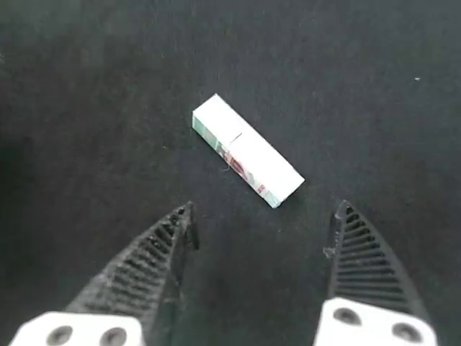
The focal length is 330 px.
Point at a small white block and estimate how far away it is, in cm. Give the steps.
Position in the image: (247, 151)
Edges: (201, 105), (290, 194)
Span in the image = sqrt((290 - 201)^2 + (194 - 105)^2) = 126 px
Physical span: about 6.9 cm
Distance = focal length * physical span / span in the image = 330 * 6.9 / 126 = 18.1 cm
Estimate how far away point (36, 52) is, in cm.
19.6
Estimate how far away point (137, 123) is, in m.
0.188
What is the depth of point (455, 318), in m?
0.176
